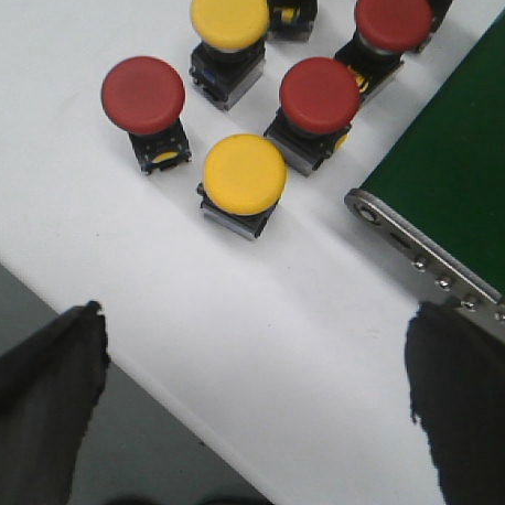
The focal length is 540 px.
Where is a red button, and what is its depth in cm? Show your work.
Location: (141, 90)
Edges: (106, 76), (179, 113)
Size in pixels = sqrt((179 - 106)^2 + (113 - 76)^2) = 82 px
True size ≈ 3.7 cm
Distance = focal length * true size / size in pixels = 540 * 3.7 / 82 = 24.4 cm
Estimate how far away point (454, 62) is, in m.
0.338
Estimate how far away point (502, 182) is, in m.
0.253
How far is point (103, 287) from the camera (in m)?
0.299
